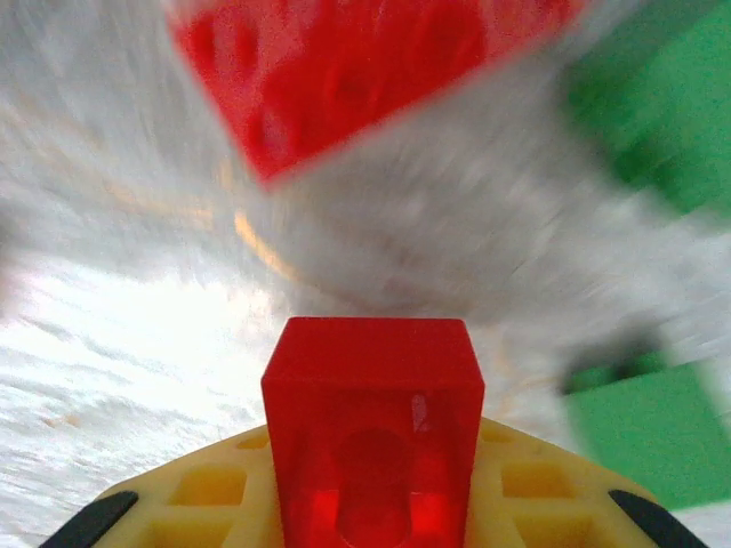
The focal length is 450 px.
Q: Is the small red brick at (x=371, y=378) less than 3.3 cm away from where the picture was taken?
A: no
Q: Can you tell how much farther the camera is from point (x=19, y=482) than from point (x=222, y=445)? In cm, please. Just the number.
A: 6.9
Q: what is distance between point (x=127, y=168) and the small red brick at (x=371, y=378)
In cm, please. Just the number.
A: 8.1
